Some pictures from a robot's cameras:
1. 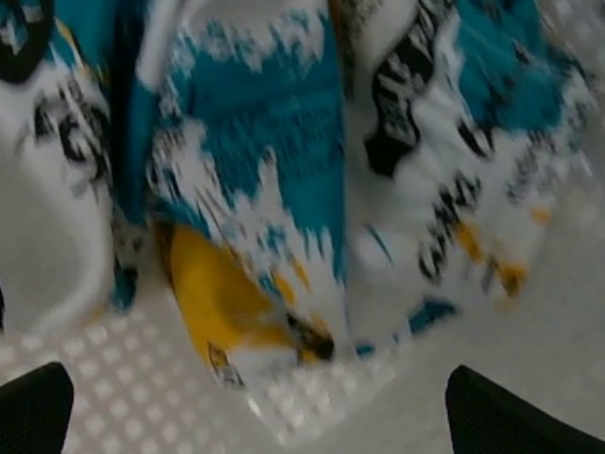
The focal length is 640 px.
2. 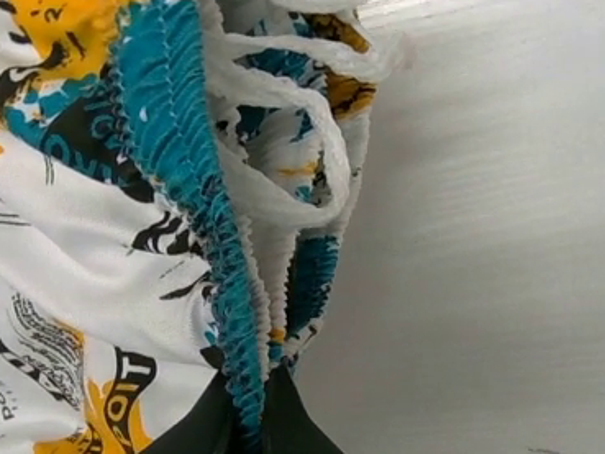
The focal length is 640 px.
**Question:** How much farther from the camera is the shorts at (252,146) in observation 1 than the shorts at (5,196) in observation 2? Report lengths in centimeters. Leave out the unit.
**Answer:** 2.4

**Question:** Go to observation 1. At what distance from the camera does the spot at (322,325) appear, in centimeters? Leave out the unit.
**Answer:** 20.1

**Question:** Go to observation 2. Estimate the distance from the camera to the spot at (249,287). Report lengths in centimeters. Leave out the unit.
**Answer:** 11.8

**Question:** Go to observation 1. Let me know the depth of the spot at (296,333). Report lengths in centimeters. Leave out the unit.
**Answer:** 23.2

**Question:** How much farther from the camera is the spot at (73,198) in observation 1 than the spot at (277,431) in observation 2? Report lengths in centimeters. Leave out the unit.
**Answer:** 7.7

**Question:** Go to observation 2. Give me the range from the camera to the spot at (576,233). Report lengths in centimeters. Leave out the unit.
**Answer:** 22.1

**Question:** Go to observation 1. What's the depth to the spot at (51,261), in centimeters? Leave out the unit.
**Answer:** 17.8

